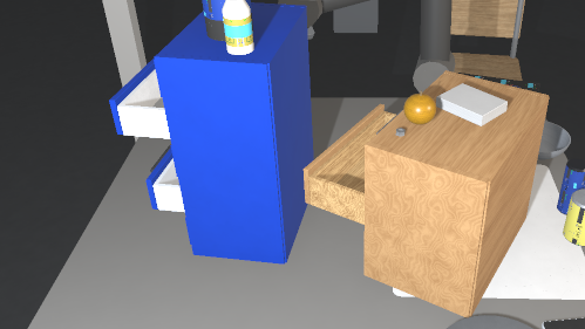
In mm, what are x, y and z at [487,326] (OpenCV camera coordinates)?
(367, 306, 1119)

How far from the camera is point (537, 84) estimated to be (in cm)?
135.2

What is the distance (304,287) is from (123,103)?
509 mm

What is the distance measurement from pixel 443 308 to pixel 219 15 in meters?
0.705

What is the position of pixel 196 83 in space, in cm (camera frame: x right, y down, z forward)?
(-17.0, -14.5, 111.5)

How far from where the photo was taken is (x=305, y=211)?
1.465 metres

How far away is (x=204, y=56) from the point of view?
1096 mm

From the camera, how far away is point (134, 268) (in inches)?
52.94

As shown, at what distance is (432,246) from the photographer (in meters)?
1.116

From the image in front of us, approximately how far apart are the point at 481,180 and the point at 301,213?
0.545 metres

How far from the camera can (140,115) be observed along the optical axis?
1.209 m

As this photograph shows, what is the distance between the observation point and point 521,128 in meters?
1.107

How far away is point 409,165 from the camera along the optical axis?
3.452 feet

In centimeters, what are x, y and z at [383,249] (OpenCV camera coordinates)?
(18.2, 17.0, 119.8)

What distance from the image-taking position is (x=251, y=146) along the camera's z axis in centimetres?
116.5

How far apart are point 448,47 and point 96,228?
968 mm
